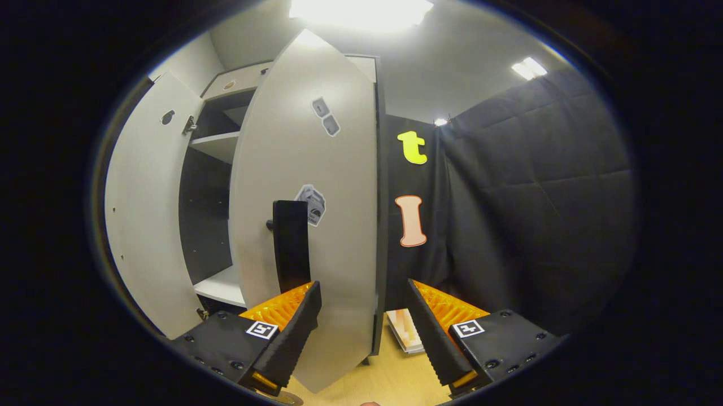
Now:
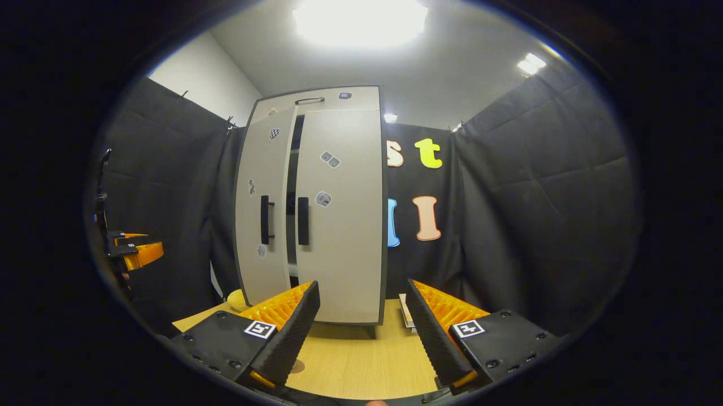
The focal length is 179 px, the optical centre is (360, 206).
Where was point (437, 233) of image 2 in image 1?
[422, 238]
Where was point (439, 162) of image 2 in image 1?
[424, 158]
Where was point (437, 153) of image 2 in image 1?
[422, 148]
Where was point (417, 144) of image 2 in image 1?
[400, 137]
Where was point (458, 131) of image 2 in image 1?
[445, 125]
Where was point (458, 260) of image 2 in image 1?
[445, 266]
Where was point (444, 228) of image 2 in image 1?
[429, 232]
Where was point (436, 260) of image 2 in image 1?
[421, 267]
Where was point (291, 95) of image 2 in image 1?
[256, 66]
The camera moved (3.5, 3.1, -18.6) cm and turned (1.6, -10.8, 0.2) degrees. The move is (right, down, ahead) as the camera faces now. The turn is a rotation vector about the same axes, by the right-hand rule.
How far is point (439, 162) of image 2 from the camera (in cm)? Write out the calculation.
Same point in image 1: (424, 158)
Lens distortion: too large to triangulate
Depth ≈ 119.0 cm
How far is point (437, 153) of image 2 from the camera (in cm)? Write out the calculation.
Same point in image 1: (422, 148)
Lens distortion: too large to triangulate
Depth ≈ 120.7 cm
